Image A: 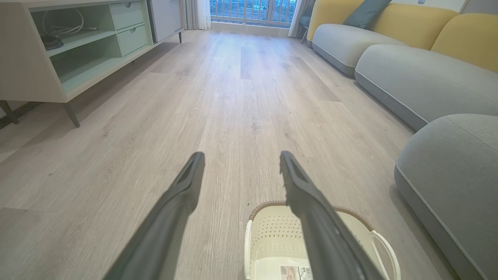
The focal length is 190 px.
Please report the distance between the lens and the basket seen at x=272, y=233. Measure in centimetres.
53 cm
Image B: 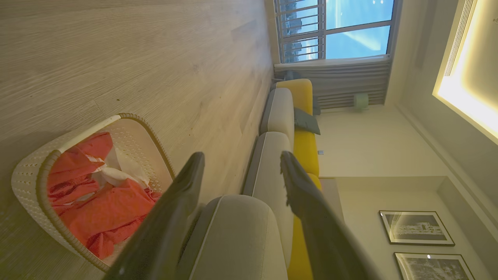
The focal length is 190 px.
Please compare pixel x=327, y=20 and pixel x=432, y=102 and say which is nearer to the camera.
Pixel x=432, y=102
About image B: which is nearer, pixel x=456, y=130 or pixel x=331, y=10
Pixel x=456, y=130
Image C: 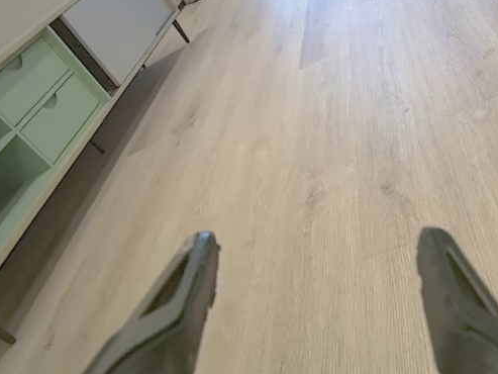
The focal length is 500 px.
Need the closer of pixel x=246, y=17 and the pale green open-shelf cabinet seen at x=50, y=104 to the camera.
The pale green open-shelf cabinet seen at x=50, y=104
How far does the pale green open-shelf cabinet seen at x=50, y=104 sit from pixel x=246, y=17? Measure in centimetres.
122 cm
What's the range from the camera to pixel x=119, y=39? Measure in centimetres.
222 cm
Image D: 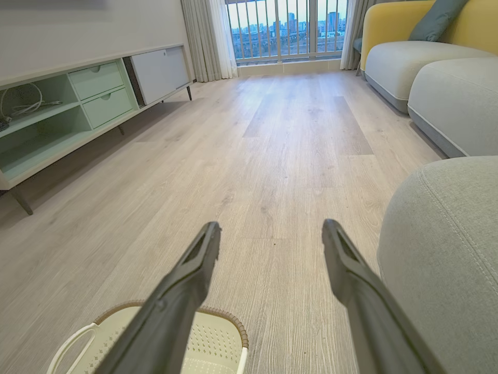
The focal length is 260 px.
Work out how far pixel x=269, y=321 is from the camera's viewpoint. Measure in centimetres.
61 cm
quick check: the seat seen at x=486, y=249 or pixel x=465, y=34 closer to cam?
The seat seen at x=486, y=249
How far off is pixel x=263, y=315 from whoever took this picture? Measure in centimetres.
63 cm
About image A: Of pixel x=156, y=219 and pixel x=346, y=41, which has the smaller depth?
Pixel x=156, y=219
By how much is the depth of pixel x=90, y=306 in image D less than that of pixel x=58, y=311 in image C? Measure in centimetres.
65 cm
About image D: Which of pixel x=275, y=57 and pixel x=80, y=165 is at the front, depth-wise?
Pixel x=80, y=165
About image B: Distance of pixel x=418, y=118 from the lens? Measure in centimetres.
320 cm
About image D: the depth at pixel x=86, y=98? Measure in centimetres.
146 cm
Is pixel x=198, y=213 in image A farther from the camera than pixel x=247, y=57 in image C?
No
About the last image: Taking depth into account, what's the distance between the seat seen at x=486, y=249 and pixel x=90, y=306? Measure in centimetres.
88 cm
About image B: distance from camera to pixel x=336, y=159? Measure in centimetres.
288 cm
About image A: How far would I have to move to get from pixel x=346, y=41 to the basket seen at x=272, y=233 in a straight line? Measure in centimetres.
200 cm
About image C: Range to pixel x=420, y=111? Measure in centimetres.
107 cm
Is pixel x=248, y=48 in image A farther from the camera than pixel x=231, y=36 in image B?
Yes
